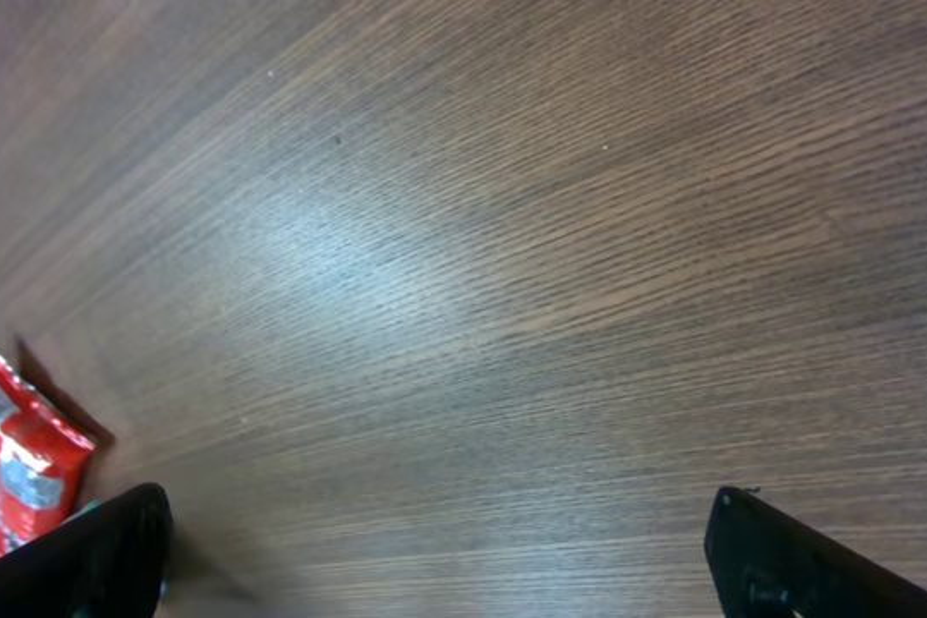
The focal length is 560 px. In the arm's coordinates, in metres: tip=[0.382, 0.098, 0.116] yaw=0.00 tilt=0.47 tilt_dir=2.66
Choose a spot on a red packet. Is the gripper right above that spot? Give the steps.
Red packet: at (23, 452)
Spot straight below the gripper: (581, 337)
Offset right in the picture ≈ -0.330 m
Offset up in the picture ≈ -0.108 m
Picture right, in the arm's axes = (cos(yaw), sin(yaw)) = (cos(0.00), sin(0.00)) = (1.000, 0.000)
Picture up, in the arm's axes = (-sin(yaw), cos(yaw)) = (0.000, 1.000)
Move = offset right * picture right + offset up * picture up = -0.330 * (1.000, 0.000) + (-0.108) * (0.000, 1.000) = (-0.330, -0.108) m
Target = tip + move = (0.382, 0.098) + (-0.330, -0.108) = (0.052, -0.010) m
Length of the move = sqrt((-0.330)^2 + (-0.108)^2) = 0.347 m
Lined up (within 0.02 m)? 0.347 >= 0.02, so no
